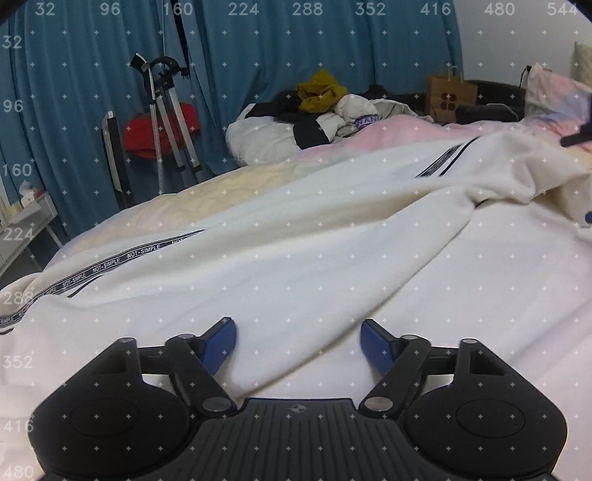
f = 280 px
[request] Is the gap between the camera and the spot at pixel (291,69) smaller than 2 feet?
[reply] no
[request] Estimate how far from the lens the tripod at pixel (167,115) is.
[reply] 3.6 feet
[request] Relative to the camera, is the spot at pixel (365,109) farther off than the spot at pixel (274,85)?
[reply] no
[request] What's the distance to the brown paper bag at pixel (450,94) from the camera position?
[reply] 4.1 feet
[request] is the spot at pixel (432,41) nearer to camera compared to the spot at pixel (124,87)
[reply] no
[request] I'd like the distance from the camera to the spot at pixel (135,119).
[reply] 3.7 feet
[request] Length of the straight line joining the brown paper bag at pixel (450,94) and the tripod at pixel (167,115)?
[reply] 5.1 feet
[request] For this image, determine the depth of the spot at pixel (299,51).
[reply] 4.0 feet
